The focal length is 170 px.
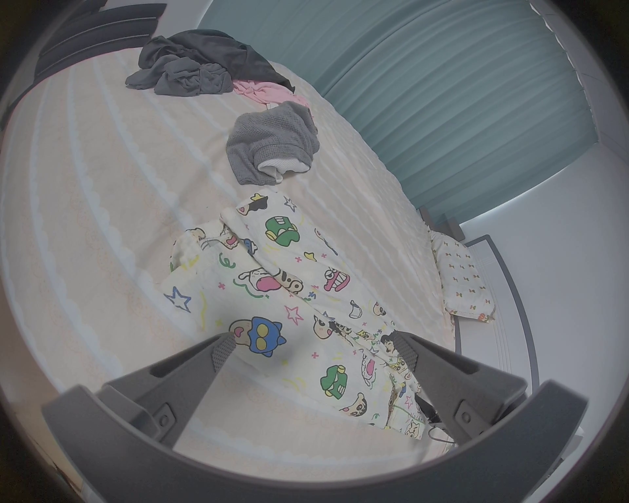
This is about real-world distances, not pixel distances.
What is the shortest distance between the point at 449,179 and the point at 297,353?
172.7cm

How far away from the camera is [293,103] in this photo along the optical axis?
0.32m

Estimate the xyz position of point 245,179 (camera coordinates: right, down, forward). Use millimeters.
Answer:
(-103, -108, 235)

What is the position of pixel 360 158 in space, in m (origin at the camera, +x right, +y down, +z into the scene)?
(0.218, -0.427, 0.711)

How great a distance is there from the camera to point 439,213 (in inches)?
55.64

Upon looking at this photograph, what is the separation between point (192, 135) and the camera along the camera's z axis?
0.663 feet

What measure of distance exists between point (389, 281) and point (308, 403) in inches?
13.06

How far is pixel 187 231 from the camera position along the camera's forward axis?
0.15 meters

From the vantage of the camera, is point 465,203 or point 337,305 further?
point 465,203

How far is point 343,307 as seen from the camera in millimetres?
243

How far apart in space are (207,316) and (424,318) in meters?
0.61

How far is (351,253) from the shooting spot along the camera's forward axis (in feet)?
1.10

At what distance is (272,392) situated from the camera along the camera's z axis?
149 millimetres

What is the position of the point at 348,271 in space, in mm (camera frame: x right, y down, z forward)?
(58, 34, 278)

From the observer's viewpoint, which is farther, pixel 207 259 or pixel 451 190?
pixel 451 190

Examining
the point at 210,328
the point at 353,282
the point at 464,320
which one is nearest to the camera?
the point at 210,328

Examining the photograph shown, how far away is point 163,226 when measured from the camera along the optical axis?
0.14 metres

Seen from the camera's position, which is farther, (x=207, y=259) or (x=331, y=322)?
(x=331, y=322)

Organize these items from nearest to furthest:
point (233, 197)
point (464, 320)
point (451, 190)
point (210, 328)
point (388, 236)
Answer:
point (210, 328) → point (233, 197) → point (388, 236) → point (464, 320) → point (451, 190)

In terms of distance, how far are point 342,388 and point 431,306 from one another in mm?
587

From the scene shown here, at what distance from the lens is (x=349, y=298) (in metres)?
0.26

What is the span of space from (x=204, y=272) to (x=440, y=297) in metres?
0.98

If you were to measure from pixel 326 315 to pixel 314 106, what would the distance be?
0.86 m
